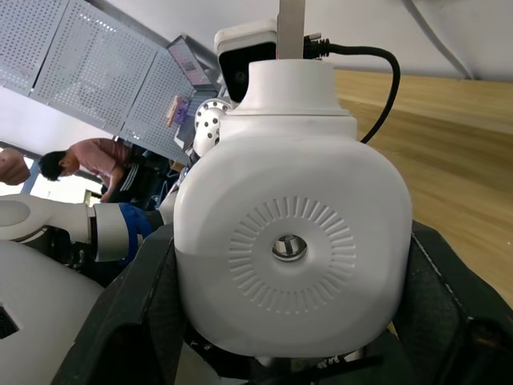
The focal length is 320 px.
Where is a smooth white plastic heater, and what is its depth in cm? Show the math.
Location: (292, 214)
Endpoints: (292, 60), (292, 356)
Size in pixels = 356 − 60 = 296 px
Real size ≈ 7.2 cm
Distance = focal length × real size / size in pixels = 320 × 7.2 / 296 = 7.8 cm
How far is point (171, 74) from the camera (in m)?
1.259
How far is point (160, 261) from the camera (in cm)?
7.2
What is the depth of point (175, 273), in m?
0.077
